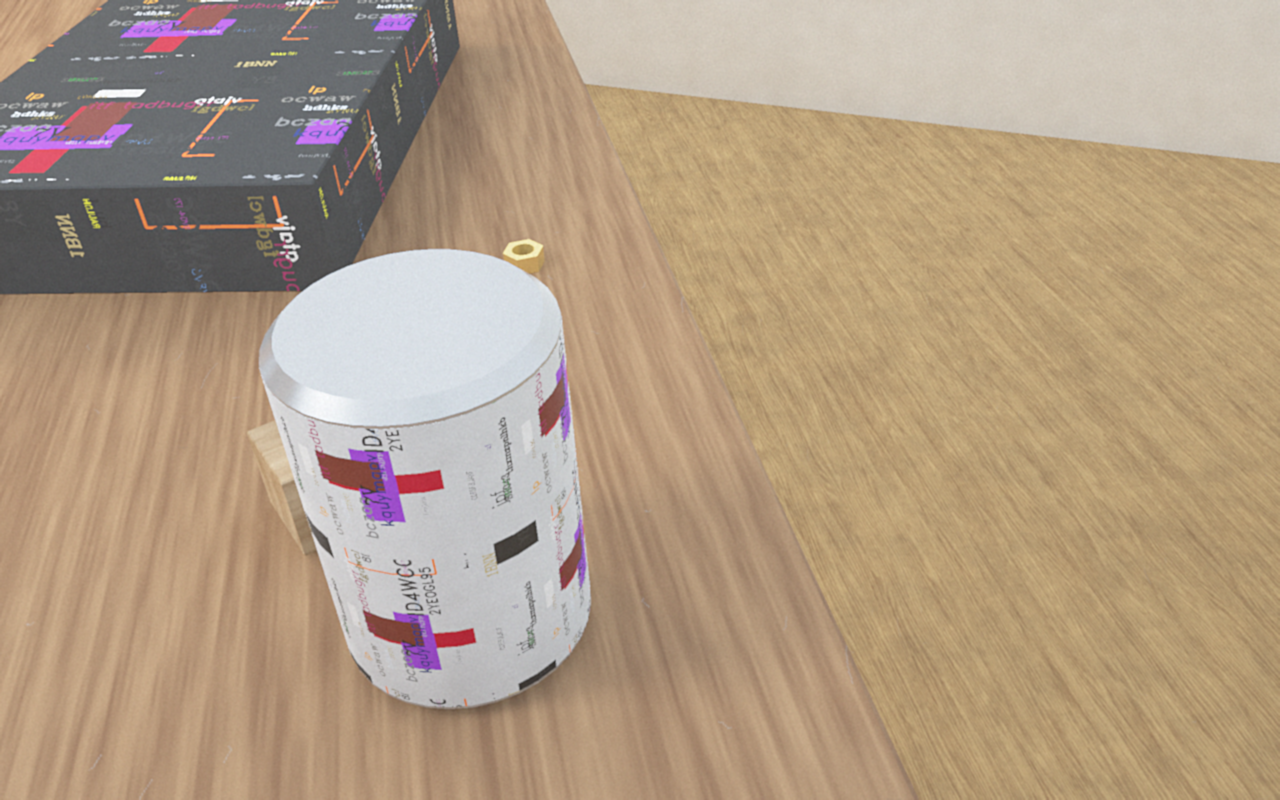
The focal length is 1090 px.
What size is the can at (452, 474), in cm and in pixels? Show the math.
True span ≈ 12.5 cm
Edge pixels: (382, 256), (522, 691)
Span in the image = √((522 − 382)² + (691 − 256)²) = 457 px
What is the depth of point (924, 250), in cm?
225.9
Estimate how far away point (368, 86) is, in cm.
53.7
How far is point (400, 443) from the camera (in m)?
0.24
